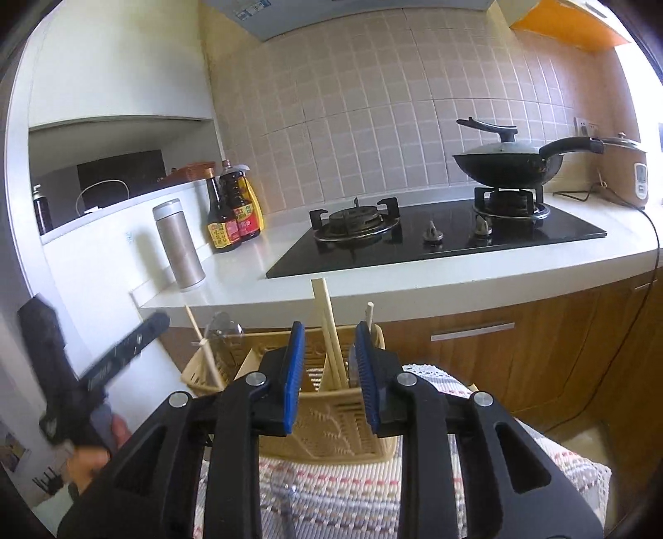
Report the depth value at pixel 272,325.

It's roughly 39.4 cm from the lens.

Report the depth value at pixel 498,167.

It's roughly 43.1 cm from the lens.

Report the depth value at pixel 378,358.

It's roughly 9.2 cm from the lens.

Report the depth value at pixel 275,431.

It's roughly 6.4 cm from the lens.

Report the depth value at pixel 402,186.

It's roughly 82.3 cm from the lens.

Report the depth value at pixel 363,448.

It's roughly 20.0 cm from the lens.

